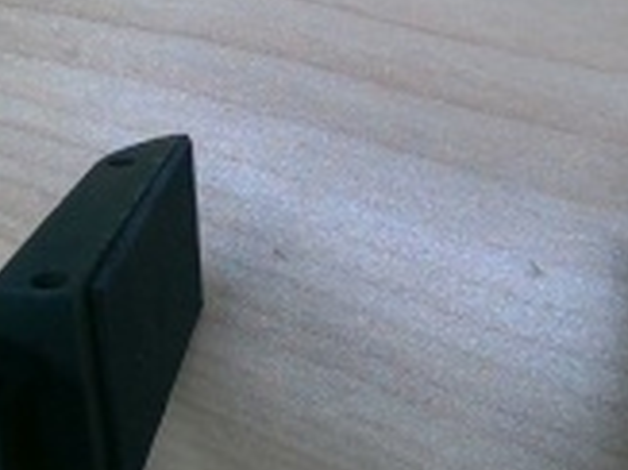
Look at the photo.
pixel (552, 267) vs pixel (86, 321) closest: Pixel (86, 321)
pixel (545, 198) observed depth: 11.3 centimetres
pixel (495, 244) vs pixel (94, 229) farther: Pixel (495, 244)
